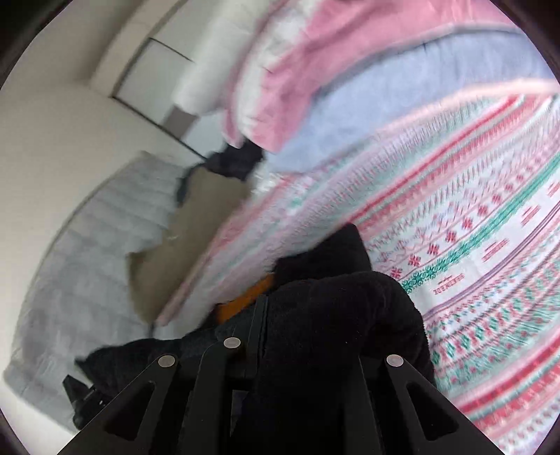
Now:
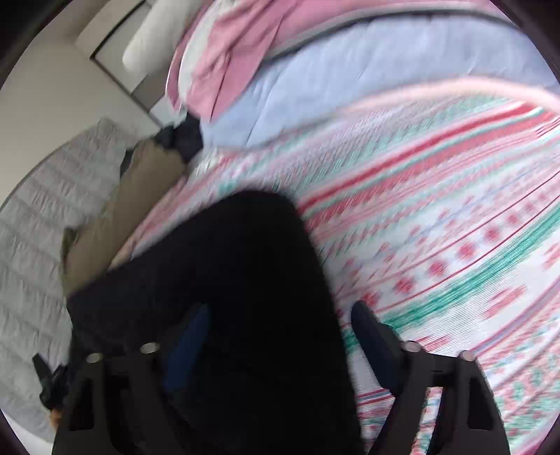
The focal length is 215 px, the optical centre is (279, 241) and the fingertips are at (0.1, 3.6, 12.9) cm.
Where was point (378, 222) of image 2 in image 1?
[412, 216]
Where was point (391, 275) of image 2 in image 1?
[424, 245]
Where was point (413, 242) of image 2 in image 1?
[435, 224]
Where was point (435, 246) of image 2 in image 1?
[448, 224]
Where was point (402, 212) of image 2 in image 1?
[427, 207]
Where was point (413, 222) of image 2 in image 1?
[435, 213]
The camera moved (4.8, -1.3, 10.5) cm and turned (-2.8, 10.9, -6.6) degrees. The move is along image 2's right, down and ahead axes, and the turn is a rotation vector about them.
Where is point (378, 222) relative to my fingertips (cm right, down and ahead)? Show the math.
In image 1: (412, 216)
Lens distortion: too large to triangulate
Depth by eye: about 18.4 cm
Right of the camera: about 9.1 cm
Down from the camera: about -1.8 cm
Offset = (right, down, depth) - fingertips = (9.1, -1.8, 18.4) - (0.1, 3.6, 12.9) = (9.0, -5.4, 5.5) cm
Between the fingers? no
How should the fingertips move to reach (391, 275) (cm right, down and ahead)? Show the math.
In image 1: (424, 245)
Lens distortion: too large to triangulate
Depth by eye: about 15.5 cm
Right of the camera: about 9.0 cm
Down from the camera: about 2.7 cm
Offset = (right, down, depth) - fingertips = (9.0, 2.7, 15.5) - (0.1, 3.6, 12.9) = (8.9, -0.9, 2.6) cm
Between the fingers? no
